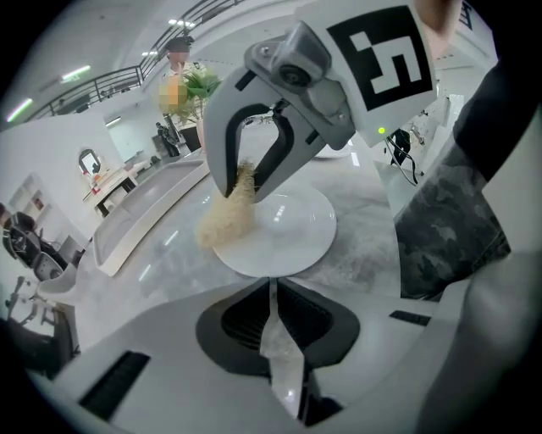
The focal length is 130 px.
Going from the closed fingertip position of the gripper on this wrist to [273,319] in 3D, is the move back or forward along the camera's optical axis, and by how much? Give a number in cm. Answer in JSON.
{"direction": "back", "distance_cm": 2.2}

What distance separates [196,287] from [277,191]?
162mm

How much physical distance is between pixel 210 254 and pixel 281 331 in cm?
10.8

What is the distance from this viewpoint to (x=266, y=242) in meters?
0.136

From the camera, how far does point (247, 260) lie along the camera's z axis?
12.3 centimetres

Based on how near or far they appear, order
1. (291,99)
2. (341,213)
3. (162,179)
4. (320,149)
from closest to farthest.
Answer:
(291,99), (320,149), (341,213), (162,179)

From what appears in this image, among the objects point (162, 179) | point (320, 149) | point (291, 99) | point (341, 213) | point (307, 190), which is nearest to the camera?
point (291, 99)

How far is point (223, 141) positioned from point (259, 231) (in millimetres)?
103

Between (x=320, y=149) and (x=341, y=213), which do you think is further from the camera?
(x=341, y=213)

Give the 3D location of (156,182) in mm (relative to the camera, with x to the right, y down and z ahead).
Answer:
(-344, -101, 298)

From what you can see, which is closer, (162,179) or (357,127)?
(357,127)

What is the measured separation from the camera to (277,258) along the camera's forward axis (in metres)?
0.121

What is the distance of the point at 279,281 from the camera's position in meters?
0.078

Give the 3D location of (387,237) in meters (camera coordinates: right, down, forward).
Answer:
(0.138, 0.026, 0.121)

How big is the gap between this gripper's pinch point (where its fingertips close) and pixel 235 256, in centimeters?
5.0

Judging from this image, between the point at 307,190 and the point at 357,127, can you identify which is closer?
the point at 357,127

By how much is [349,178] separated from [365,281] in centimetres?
17.9

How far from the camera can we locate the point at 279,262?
0.118 metres

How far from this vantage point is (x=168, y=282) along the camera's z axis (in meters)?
0.115

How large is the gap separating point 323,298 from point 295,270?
0.056 m

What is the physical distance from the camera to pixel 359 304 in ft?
0.275

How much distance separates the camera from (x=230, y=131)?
103 mm

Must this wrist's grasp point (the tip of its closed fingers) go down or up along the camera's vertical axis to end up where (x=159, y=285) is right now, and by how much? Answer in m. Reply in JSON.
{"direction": "down", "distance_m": 0.029}

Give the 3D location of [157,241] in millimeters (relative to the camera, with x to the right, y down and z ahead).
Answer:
(-181, 39, 161)

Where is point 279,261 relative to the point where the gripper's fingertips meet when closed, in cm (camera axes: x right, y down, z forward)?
(0.0, -1.0, 0.8)

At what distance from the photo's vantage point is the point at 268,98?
88 mm

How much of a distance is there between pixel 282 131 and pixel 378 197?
175 mm
